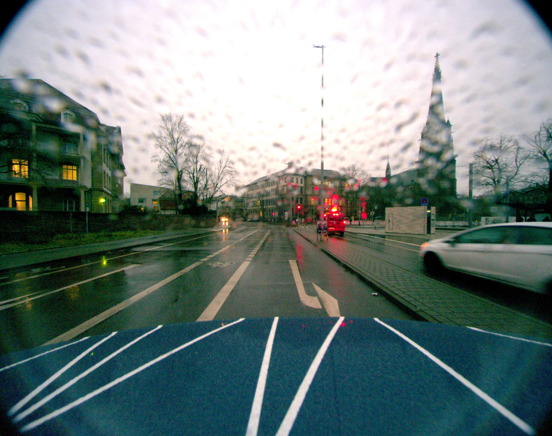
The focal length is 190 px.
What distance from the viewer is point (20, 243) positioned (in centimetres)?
1205

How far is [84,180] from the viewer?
1139 inches

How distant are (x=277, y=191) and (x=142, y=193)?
53707 mm

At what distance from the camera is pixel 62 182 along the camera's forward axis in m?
29.0

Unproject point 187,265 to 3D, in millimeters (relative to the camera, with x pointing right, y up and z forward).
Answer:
(-3408, -1712, 7355)

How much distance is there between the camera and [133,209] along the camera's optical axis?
81.1ft

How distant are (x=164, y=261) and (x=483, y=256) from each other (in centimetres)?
1005

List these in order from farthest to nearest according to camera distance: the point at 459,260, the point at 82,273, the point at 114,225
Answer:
1. the point at 114,225
2. the point at 82,273
3. the point at 459,260

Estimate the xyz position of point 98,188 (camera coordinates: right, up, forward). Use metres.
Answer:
(-28.68, 5.08, 31.17)

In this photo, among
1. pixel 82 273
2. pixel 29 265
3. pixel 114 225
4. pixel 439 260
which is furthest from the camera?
pixel 114 225

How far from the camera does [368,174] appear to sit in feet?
214

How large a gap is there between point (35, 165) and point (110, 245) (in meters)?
26.5

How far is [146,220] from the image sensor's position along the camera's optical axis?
2589 centimetres

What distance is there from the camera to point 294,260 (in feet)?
25.5

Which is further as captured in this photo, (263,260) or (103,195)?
(103,195)

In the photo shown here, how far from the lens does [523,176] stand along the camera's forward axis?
39.7 metres

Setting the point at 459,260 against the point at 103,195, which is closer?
the point at 459,260

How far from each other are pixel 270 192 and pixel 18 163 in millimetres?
63841

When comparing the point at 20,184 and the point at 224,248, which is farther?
the point at 20,184

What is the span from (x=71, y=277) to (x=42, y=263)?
120 inches

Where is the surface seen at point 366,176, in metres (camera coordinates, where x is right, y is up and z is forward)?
(30.42, 14.94, 66.12)

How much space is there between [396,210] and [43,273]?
24928mm

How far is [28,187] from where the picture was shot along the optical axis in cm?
2705
